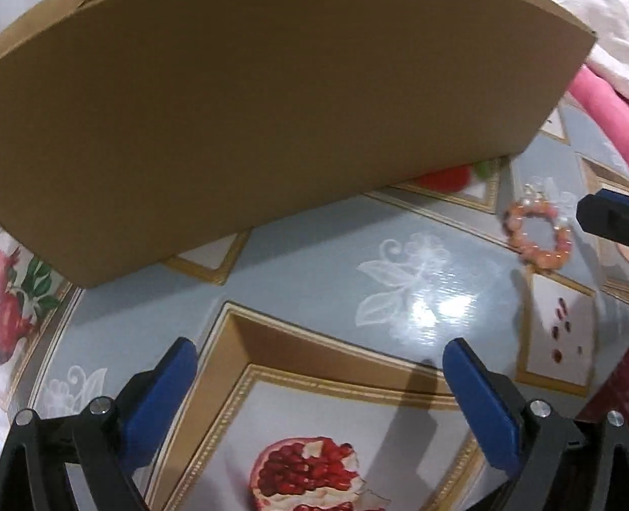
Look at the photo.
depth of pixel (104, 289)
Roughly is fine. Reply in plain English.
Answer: I'd say 110 millimeters.
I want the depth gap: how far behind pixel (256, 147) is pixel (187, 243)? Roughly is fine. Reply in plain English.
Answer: By about 28 millimeters.
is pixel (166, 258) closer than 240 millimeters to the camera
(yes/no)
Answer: yes
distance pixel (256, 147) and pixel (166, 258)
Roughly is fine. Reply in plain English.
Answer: 63 millimeters
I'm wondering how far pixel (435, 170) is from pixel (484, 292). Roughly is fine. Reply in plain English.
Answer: Roughly 63 millimeters.
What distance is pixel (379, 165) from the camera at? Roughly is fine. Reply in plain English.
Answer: Looks like 119 millimeters.
